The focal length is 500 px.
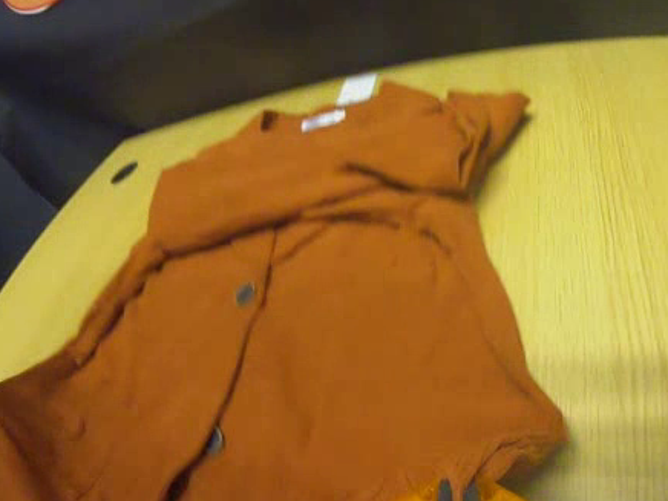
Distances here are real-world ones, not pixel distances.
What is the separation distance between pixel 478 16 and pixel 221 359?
522mm

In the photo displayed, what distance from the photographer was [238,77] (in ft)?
2.313

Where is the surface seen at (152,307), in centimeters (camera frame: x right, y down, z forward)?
(-15.7, 5.1, 39.7)

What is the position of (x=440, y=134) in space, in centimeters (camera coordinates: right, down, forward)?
(8.5, -11.1, 39.3)

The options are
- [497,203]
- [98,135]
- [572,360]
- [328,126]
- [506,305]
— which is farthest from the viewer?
[98,135]

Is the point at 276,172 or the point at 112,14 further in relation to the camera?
the point at 112,14

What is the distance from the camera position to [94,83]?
739 millimetres

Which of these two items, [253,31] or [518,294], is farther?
[253,31]

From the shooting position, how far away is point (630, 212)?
296 mm

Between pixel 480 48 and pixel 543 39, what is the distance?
84 millimetres

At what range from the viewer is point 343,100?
1.992ft

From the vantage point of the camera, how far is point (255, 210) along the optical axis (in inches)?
16.09

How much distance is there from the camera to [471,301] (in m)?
0.288

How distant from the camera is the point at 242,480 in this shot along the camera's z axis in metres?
0.253

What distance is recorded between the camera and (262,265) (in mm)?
380

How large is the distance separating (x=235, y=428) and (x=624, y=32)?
639mm

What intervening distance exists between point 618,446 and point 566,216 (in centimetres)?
19.0

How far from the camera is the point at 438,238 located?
33.1cm

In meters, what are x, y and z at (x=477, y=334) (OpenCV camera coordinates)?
(0.081, 0.055, 0.269)

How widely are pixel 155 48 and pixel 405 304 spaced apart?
2.052ft

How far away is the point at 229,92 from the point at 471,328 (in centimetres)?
62.7

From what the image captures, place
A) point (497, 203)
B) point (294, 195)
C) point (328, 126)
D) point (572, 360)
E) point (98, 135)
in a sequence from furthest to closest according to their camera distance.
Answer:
point (98, 135) > point (328, 126) > point (294, 195) > point (497, 203) > point (572, 360)

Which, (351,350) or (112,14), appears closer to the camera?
(351,350)
